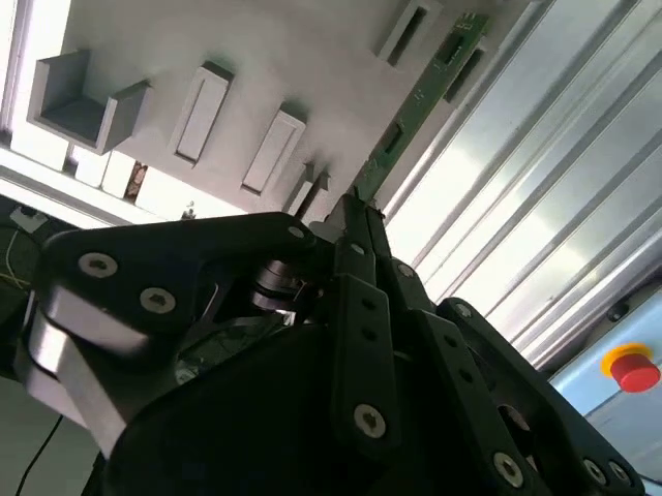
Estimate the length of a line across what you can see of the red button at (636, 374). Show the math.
Real size ≈ 2.9 cm
Edges: (624, 356), (647, 390)
Size in pixels = √((647 - 624)² + (390 - 356)²) = 41 px
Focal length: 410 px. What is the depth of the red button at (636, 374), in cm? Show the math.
Depth = focal length · real size / size in pixels = 410 · 2.9 / 41 = 29.0 cm
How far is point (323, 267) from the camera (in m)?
0.122
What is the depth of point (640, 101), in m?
0.247
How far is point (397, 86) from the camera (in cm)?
23.3
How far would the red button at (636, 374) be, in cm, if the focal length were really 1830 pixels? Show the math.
Depth = focal length · real size / size in pixels = 1830 · 2.9 / 41 = 129.4 cm
